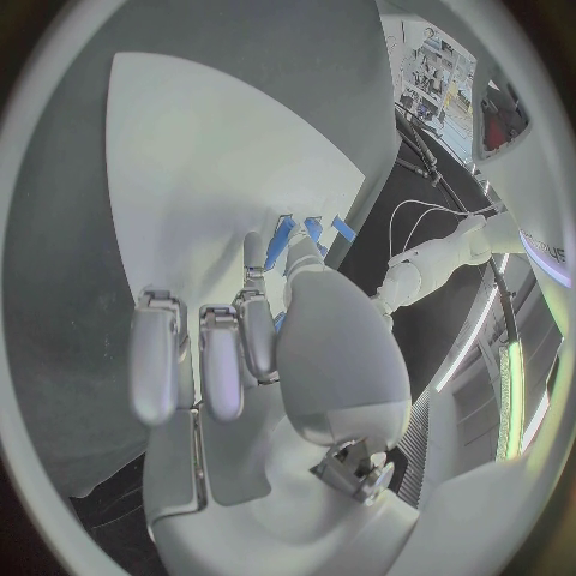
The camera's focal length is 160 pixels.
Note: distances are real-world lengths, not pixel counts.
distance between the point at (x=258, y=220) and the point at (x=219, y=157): 60 millimeters
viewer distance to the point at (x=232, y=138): 73 millimeters
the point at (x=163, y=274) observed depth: 88 millimeters
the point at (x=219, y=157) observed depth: 75 millimeters
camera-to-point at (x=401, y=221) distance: 578 millimeters
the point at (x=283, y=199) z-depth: 140 millimeters
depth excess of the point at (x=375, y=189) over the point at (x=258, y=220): 316 millimeters
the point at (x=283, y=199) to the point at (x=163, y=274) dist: 110 millimeters
